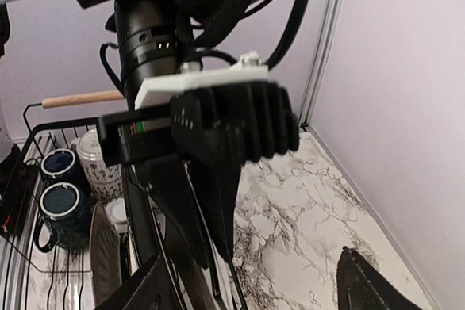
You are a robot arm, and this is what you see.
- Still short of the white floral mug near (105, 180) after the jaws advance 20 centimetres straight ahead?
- yes
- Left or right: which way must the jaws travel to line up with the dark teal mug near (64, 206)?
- Left, as far as I can tell.
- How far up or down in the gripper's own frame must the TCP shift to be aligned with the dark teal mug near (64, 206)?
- The TCP, moving up or down in the tool frame to center on the dark teal mug near (64, 206), needs to go 16.3 centimetres down.
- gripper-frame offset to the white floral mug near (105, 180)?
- Go 24.5 centimetres left, 17.4 centimetres down and 28.5 centimetres forward.
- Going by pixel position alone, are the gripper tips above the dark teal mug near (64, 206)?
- No.
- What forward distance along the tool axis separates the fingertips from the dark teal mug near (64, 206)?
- About 19.7 centimetres, forward only.
